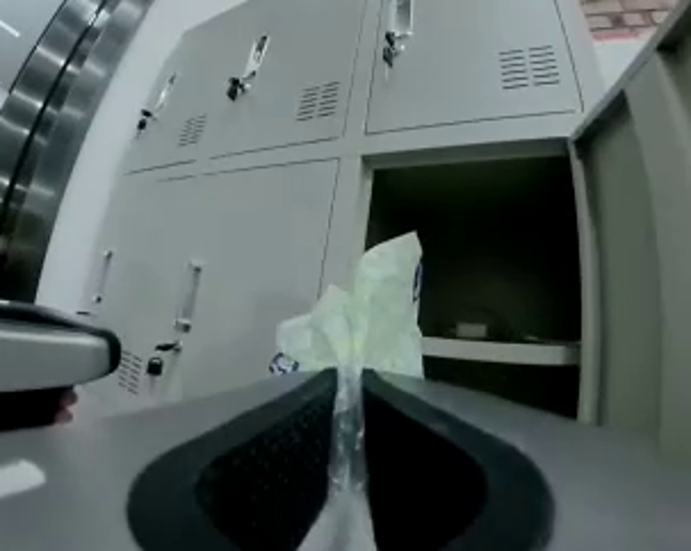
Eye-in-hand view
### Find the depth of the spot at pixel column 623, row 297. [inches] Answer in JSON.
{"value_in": 9.2}

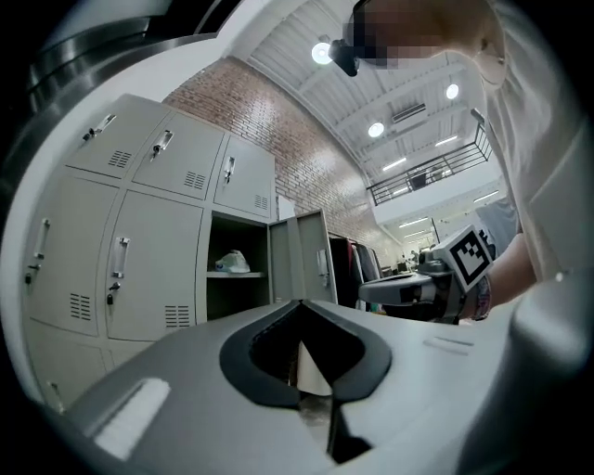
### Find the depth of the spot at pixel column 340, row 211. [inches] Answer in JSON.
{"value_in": 91.9}

